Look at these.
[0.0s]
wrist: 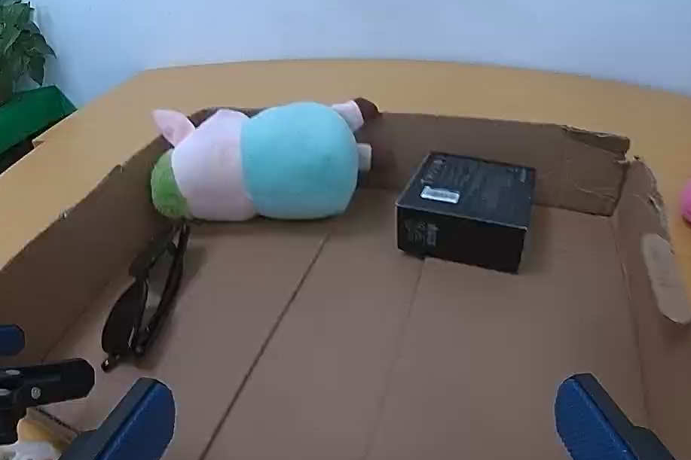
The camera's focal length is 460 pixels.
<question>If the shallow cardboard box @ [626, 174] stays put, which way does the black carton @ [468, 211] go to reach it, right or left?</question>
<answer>Right</answer>
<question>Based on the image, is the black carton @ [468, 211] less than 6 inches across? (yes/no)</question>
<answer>Yes</answer>
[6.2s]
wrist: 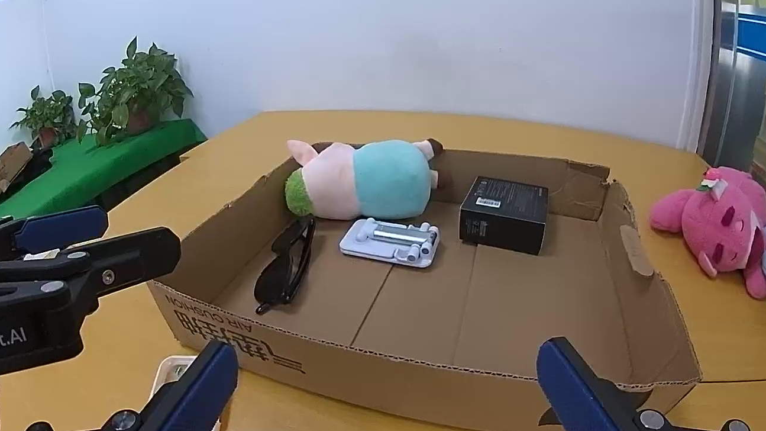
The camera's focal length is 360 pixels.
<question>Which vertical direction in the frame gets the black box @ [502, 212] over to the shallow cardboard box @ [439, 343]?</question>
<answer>Down</answer>
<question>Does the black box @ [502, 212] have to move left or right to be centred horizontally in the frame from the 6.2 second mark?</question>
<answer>Left</answer>
